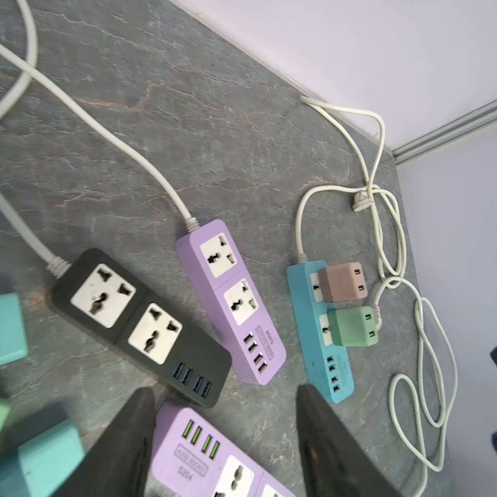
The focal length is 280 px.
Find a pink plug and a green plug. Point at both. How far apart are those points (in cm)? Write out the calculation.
Pink plug: pixel (340, 282), depth ≈ 33.5 cm
Green plug: pixel (355, 326), depth ≈ 32.3 cm
Difference across the image ≈ 4.7 cm
Depth difference = 33.5 − 32.3 = 1.2 cm
Distance = √(difference across the image² + depth difference²) = √(4.7² + 1.2²) = 4.9 cm
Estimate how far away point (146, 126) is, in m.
0.30
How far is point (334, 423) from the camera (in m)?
0.07
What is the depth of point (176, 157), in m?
0.31
